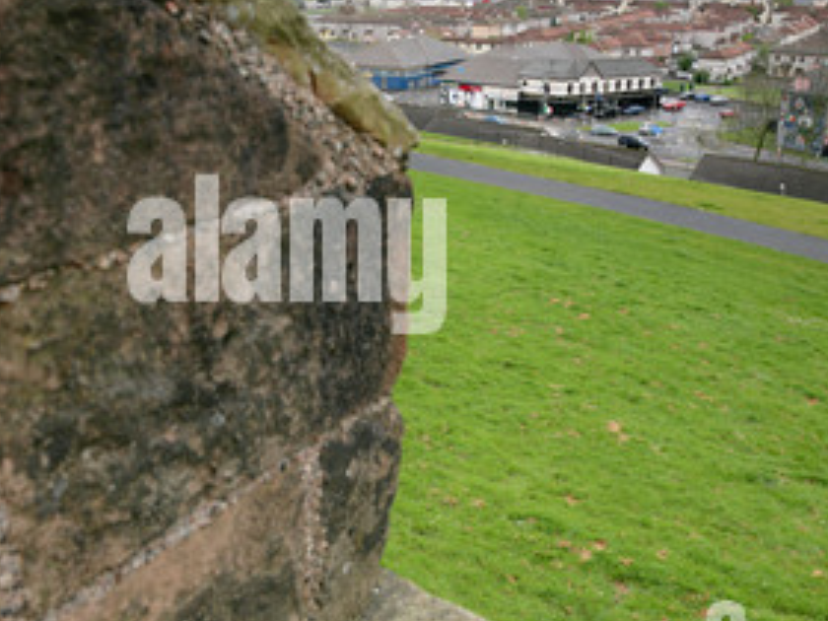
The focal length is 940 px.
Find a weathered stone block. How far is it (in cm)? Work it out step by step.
Position in the image: (155, 409)
Edges: (4, 465), (385, 326)
Size in pixels = √((385 - 4)² + (465 - 326)²) = 406 px
True size ≈ 42.0 cm
Depth = focal length × true size / size in pixels = 940 × 42.0 / 406 = 97.2 cm
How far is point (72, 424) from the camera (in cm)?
96.4
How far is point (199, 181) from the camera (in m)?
0.97
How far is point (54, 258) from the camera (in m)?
0.96
